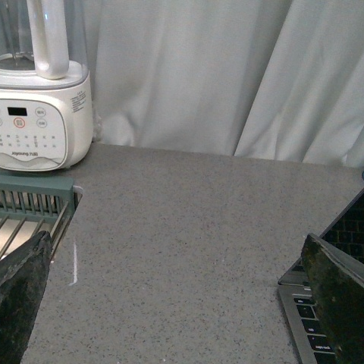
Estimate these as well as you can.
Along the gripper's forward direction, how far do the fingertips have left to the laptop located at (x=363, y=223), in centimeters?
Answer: ~13.8 centimeters.
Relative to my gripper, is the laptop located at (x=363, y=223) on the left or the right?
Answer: Right.
